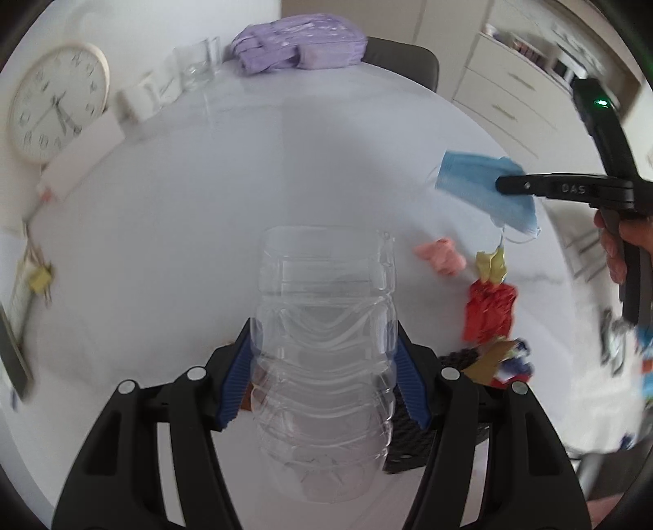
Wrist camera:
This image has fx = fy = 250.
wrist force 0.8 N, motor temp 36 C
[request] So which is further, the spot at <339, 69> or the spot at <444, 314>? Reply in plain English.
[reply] The farther one is the spot at <339, 69>.
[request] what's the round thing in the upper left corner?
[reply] It's a white wall clock.
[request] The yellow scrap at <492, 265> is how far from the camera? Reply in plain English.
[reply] About 24.5 centimetres from the camera.
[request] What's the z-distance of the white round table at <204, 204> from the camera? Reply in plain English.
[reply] The camera is 27.5 centimetres from the white round table at <204, 204>.
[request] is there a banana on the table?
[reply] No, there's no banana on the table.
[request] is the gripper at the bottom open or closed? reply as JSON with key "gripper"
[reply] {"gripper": "open"}
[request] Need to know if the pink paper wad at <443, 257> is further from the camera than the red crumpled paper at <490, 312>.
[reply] Yes
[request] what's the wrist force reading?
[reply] 0.8 N
